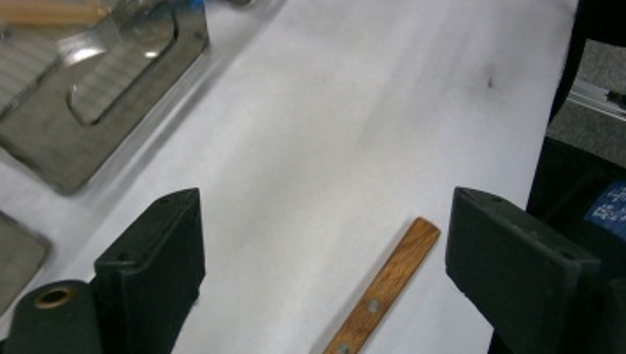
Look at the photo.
In camera coordinates, the wooden handle near (381, 295) has a depth of 198 mm.
In the comparison between the spot at pixel (616, 141) and the spot at pixel (20, 106), the closer to the camera is the spot at pixel (20, 106).
Of the spot at pixel (412, 118) and the spot at pixel (49, 188), the one sitting further away is the spot at pixel (412, 118).
Of the spot at pixel (200, 74) and the spot at pixel (295, 193), the more distant from the viewpoint is the spot at pixel (200, 74).
The distance between the camera and the spot at pixel (55, 11) comes out to 260 mm.
A straight line from the wooden handle near (381, 295) to the spot at pixel (20, 106) would be 191 mm long.
